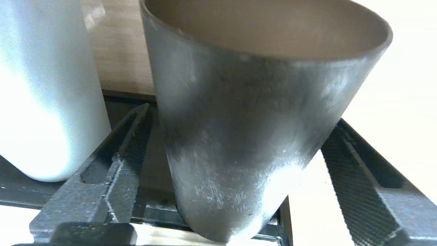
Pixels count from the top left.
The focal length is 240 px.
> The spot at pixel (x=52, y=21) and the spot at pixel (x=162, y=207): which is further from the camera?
The spot at pixel (x=162, y=207), by depth.
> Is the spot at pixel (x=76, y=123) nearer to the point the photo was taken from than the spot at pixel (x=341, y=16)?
No
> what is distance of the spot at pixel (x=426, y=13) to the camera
16.7 cm from the camera.
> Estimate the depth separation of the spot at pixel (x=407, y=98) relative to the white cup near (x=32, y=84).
That's about 12.1 cm.
